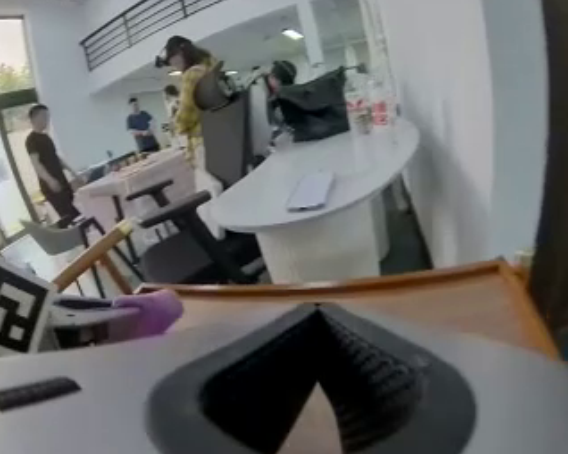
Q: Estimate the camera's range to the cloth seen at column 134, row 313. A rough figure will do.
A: 0.3 m.
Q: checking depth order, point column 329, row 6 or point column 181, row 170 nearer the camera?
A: Point column 181, row 170.
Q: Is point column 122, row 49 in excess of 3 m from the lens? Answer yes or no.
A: Yes.
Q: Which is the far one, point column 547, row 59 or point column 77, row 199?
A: Point column 77, row 199.
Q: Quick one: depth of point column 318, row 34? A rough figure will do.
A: 3.4 m.
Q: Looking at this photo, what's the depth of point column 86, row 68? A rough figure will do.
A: 4.6 m.
